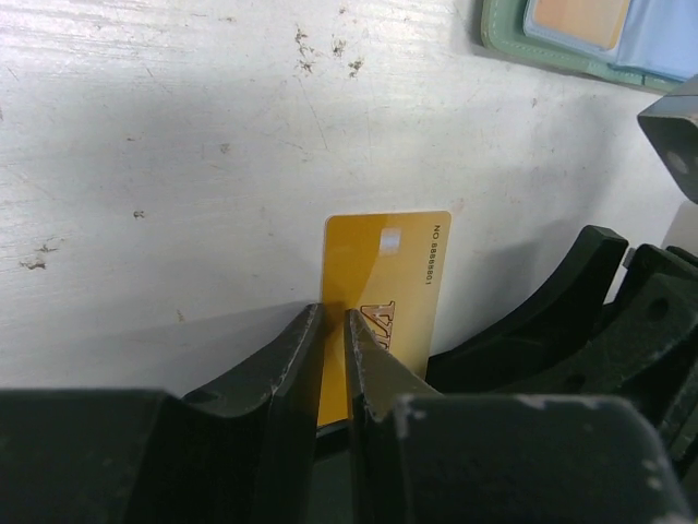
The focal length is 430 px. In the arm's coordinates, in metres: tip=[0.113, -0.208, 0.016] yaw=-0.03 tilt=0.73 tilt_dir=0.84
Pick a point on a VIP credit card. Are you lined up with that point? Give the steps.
VIP credit card: at (384, 259)
Going straight down, the gripper lands at: (326, 310)
Offset right in the picture ≈ 0.024 m
Offset up in the picture ≈ 0.017 m
Picture right, in the arm's axes = (cos(yaw), sin(yaw)) = (cos(-0.03), sin(-0.03)) = (1.000, -0.030)
Picture up, in the arm's axes = (-sin(yaw), cos(yaw)) = (0.030, 1.000)
Move = offset right × picture right + offset up × picture up = 0.024 × (1.000, -0.030) + 0.017 × (0.030, 1.000) = (0.025, 0.016) m
Goal = tip + move = (0.113, -0.208) + (0.025, 0.016) = (0.138, -0.192) m
Length of the move = √(0.025² + 0.016²) = 0.030 m
Lined up (within 0.02 m)? 0.030 ≥ 0.02, so no
